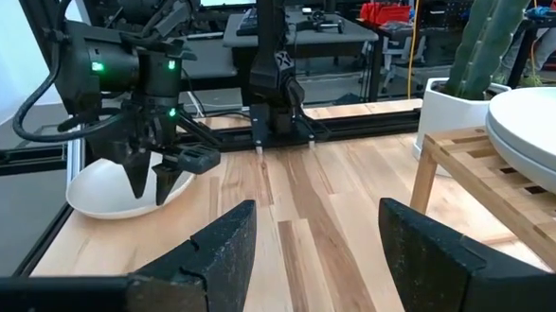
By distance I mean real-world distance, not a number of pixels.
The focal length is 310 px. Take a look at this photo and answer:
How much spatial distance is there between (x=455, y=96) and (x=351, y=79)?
309.4 centimetres

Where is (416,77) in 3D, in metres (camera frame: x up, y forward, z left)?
(0.817, 3.125, -1.432)

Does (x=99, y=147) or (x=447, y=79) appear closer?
(x=99, y=147)

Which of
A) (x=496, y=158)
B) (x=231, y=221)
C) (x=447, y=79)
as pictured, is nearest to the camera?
(x=231, y=221)

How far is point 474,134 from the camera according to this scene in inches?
11.89

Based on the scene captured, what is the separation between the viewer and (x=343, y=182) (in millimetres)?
523

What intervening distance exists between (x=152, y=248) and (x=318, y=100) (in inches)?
105.17

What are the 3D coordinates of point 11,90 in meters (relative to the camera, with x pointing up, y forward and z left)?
(0.636, 3.061, 2.576)

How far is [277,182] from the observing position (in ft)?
1.757

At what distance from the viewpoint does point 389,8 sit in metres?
2.379

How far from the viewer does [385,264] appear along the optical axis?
37.3 centimetres

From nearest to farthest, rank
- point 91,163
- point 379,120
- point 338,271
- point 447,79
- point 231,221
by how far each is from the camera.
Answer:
point 231,221
point 338,271
point 447,79
point 91,163
point 379,120

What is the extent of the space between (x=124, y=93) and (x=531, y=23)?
10.813ft

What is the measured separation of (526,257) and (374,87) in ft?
7.635

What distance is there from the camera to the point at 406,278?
83 mm

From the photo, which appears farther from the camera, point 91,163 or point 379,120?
point 379,120

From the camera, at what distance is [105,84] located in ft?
1.070

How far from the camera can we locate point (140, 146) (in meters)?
0.363

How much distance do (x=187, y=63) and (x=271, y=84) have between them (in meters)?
0.558

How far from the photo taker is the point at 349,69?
3512mm

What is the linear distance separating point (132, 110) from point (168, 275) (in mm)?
343

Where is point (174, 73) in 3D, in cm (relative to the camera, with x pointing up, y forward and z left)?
(10.0, 37.6, 12.4)

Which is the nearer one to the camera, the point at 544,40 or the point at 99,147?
the point at 99,147
